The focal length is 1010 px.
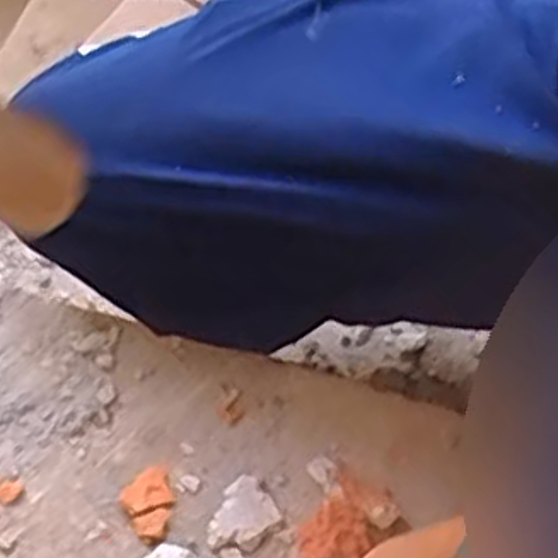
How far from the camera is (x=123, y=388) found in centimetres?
64.4

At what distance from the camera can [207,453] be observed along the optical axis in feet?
2.050

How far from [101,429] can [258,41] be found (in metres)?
0.258

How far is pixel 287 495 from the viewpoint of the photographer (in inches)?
23.96

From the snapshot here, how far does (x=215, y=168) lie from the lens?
0.537 m

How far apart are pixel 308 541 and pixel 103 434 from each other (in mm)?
147

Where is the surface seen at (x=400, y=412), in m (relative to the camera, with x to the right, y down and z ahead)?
(0.076, 0.084, 0.630)

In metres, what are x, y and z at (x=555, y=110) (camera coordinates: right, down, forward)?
(0.136, -0.083, 0.489)

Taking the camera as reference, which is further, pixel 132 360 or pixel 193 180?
pixel 132 360

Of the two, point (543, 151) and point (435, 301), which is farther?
point (435, 301)

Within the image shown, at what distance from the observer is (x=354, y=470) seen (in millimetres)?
614

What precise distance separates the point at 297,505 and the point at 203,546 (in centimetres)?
6.1

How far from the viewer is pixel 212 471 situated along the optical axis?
2.036ft

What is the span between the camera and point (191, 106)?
1.824 feet

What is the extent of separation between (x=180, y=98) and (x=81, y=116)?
5.4cm

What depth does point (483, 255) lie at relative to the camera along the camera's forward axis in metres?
0.583

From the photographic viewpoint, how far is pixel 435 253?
0.581 m

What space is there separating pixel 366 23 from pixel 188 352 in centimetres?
23.7

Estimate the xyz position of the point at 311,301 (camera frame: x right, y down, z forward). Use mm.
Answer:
(19, 13, 594)

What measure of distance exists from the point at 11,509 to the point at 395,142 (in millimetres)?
326

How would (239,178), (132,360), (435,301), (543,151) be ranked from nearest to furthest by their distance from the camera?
(543,151), (239,178), (435,301), (132,360)

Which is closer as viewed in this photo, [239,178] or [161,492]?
[239,178]

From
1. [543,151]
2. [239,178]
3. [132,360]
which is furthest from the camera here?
[132,360]
